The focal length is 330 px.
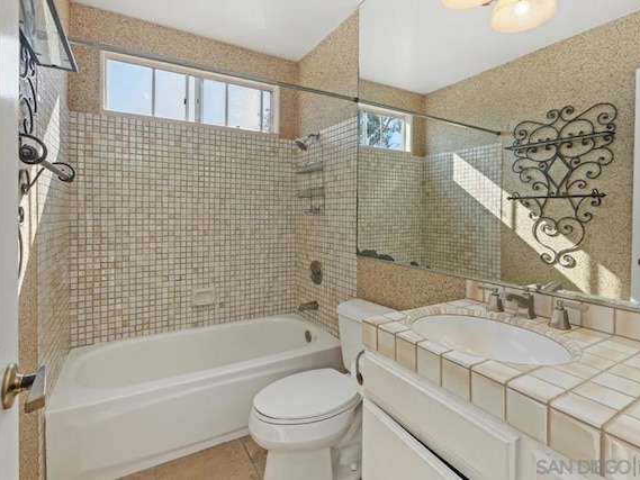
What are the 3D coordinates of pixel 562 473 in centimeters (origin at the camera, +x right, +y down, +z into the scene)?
(44, 42, 60)

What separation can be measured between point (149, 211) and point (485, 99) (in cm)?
212

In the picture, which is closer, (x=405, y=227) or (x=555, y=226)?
(x=555, y=226)

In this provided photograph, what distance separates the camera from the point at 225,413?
5.94 feet

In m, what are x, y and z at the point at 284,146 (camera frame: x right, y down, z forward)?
(-0.30, -0.78, 2.77)

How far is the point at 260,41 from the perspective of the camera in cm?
250

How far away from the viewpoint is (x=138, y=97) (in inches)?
92.5

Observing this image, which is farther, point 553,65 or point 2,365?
point 553,65

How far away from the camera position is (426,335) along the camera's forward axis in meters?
1.13

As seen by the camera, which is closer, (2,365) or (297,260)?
(2,365)

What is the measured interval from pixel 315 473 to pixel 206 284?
1.50 meters

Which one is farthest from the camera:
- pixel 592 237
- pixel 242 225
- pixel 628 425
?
pixel 242 225

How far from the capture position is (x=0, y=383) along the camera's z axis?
21.8 inches

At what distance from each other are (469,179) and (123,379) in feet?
7.76

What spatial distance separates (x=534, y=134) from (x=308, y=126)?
1833 millimetres

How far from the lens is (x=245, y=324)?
261cm

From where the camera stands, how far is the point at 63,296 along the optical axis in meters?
1.96

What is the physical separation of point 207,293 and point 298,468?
1.43 meters

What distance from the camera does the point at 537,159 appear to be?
118 cm

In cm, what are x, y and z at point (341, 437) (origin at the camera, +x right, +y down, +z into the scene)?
(10, 90, 151)

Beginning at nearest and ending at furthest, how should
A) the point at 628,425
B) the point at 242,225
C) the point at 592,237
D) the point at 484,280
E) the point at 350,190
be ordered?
the point at 628,425 → the point at 592,237 → the point at 484,280 → the point at 350,190 → the point at 242,225

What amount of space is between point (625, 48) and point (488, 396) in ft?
3.51

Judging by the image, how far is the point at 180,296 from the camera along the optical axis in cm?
242
